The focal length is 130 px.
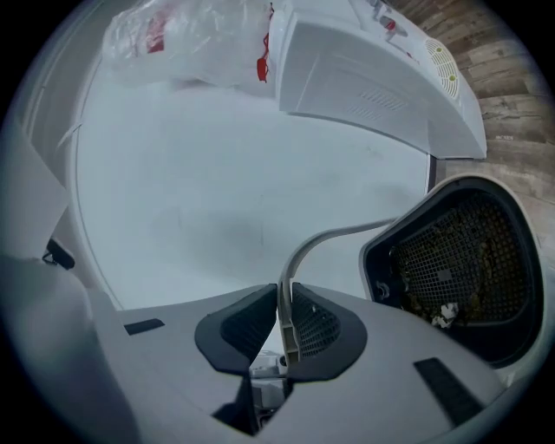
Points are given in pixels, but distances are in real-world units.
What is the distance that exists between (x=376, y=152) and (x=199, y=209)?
25.15 inches

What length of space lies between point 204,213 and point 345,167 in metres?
0.481

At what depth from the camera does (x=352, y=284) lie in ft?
1.765

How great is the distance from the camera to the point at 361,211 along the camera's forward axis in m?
0.442

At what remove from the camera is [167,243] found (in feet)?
1.278

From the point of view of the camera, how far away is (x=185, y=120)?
289 mm

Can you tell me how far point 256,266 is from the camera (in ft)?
1.502

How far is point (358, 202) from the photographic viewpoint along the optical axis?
1.411 feet

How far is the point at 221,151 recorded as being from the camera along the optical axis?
33.7cm

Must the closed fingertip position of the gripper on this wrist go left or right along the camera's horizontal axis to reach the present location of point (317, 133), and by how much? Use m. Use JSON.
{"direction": "right", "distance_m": 0.117}

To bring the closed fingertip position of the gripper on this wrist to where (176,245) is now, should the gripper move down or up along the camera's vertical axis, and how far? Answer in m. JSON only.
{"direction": "down", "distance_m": 0.039}

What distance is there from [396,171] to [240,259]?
2.290 ft

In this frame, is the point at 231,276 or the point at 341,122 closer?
the point at 341,122

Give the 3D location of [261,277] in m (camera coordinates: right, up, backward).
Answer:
(-0.077, -0.215, -0.473)

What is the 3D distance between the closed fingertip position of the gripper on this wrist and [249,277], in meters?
0.415

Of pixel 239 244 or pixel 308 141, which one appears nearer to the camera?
pixel 308 141

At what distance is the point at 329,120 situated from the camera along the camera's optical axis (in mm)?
336

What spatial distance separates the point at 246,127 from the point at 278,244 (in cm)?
38.0

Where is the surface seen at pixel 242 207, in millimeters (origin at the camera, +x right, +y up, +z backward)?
(-120, 40, -392)

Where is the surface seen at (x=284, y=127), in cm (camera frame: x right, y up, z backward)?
(0.7, 27.1, -33.7)

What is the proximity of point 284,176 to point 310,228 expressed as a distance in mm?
192

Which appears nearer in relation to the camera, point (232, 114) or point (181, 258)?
point (232, 114)

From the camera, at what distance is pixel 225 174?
0.358 meters

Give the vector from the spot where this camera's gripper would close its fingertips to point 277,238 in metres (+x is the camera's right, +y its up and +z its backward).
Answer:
(-0.005, -0.005, -0.327)

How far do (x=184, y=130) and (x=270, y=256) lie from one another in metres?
0.501
